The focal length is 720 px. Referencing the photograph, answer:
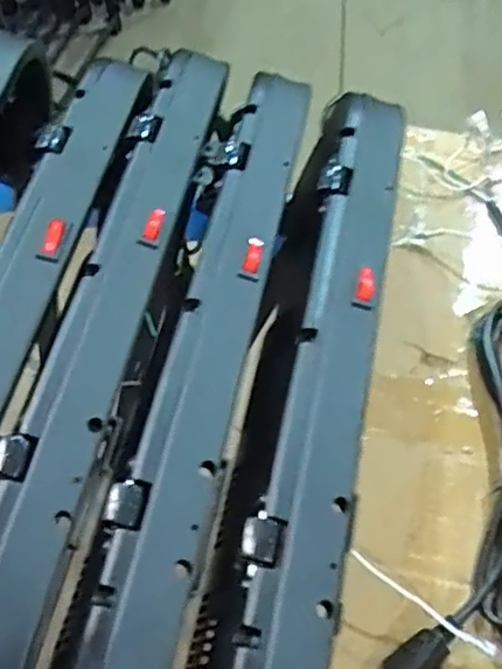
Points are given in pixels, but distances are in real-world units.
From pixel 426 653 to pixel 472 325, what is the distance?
243 mm

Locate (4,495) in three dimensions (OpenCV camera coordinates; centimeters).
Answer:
(-12.2, 8.0, 35.4)

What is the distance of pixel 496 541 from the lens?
465mm

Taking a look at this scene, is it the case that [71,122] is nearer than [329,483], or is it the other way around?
[329,483]

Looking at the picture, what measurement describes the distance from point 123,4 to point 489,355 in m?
1.82

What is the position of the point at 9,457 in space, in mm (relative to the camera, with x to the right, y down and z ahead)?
(-122, 62, 362)

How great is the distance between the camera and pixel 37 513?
353 mm

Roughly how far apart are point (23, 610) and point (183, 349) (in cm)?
15.4

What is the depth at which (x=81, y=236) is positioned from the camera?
0.43 meters

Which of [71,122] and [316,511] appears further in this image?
[71,122]

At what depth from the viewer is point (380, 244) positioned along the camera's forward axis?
1.435 feet

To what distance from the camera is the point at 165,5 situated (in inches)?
80.72

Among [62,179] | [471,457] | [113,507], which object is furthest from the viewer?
[471,457]

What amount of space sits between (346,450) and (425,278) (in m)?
0.24

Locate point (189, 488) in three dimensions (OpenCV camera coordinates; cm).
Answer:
(-3.1, 7.7, 35.8)

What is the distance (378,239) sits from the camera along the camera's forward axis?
1.440ft

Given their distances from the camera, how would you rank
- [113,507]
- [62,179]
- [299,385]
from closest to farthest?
[113,507], [299,385], [62,179]

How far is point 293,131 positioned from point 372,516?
0.26 m

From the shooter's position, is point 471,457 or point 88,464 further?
point 471,457

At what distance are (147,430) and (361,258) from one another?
0.16 metres

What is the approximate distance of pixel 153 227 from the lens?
1.425 ft

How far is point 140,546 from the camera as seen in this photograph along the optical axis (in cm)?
34.3

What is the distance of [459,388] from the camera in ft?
1.72
